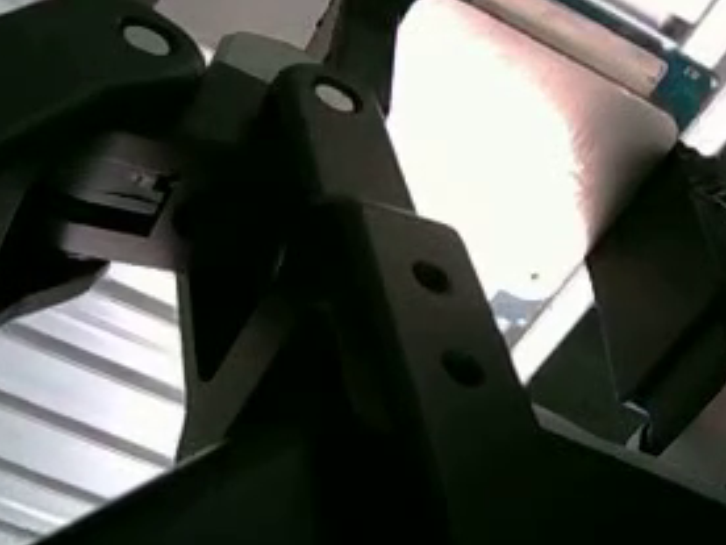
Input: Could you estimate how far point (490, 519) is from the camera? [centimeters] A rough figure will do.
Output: About 7 cm
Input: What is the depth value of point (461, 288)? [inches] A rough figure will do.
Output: About 3 in
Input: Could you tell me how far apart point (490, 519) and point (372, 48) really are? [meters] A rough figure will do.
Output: About 0.07 m
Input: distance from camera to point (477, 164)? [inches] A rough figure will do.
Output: About 6 in
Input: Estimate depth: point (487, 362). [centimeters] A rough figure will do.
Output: About 8 cm
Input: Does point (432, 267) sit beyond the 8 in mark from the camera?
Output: Nope
